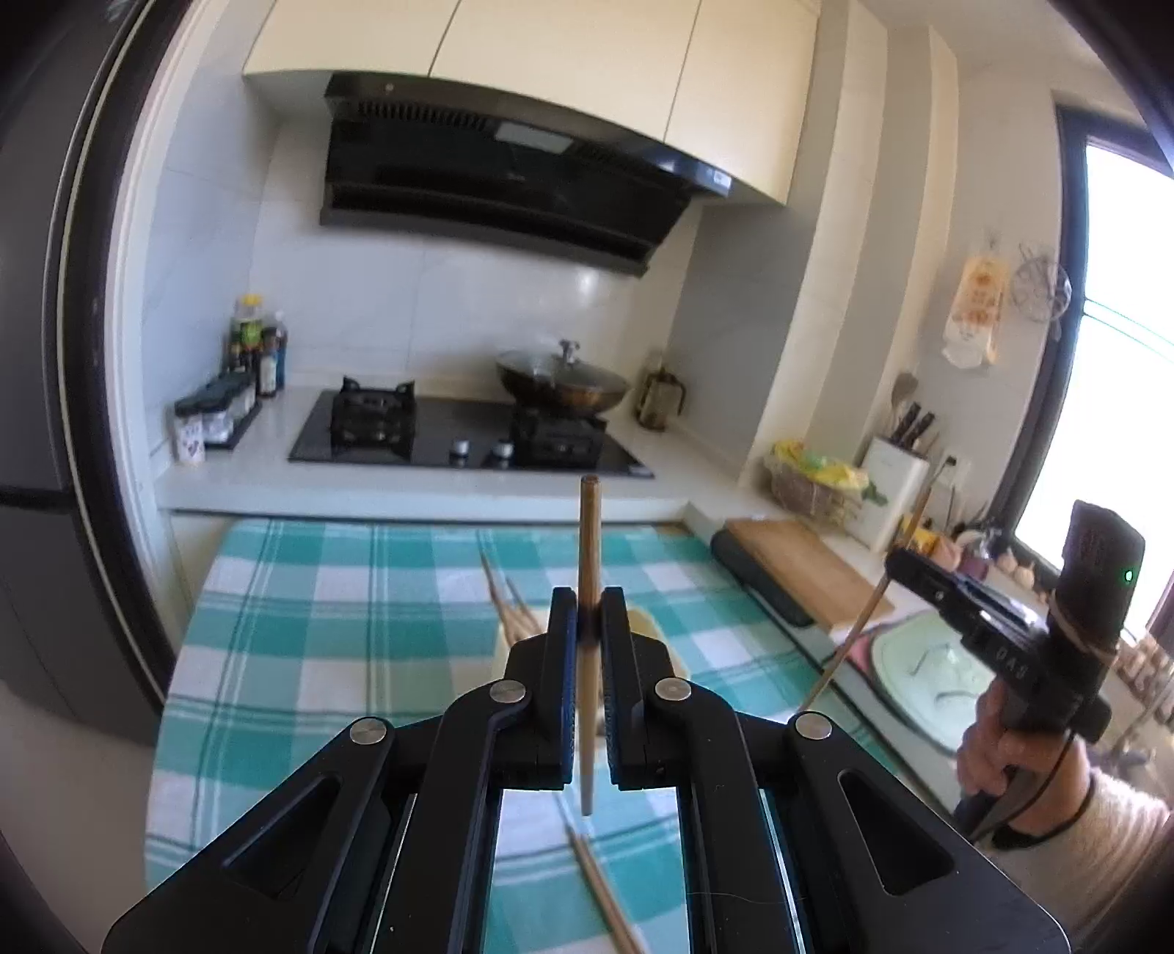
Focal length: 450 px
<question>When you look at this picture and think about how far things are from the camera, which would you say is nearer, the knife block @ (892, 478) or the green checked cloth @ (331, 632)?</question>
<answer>green checked cloth</answer>
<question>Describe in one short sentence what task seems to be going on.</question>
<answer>Chopsticks are being picked up and moved with hand-held grippers.</answer>
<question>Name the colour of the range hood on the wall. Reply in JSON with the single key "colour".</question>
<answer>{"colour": "black"}</answer>
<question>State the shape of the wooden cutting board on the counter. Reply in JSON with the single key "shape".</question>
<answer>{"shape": "rectangular"}</answer>
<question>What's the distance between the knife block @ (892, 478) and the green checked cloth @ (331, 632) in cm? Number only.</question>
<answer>111.6</answer>
